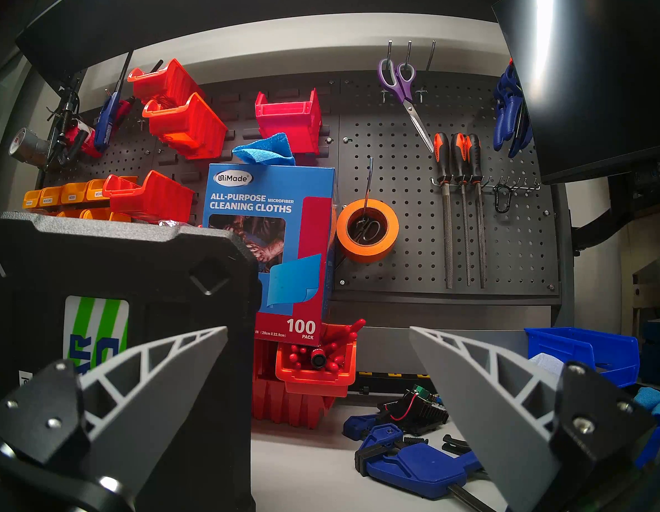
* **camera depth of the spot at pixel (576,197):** 23.7 inches
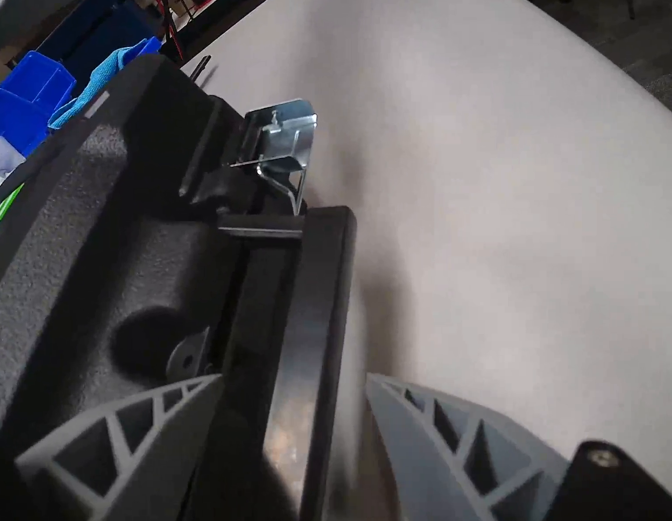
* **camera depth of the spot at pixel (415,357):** 6.4 inches
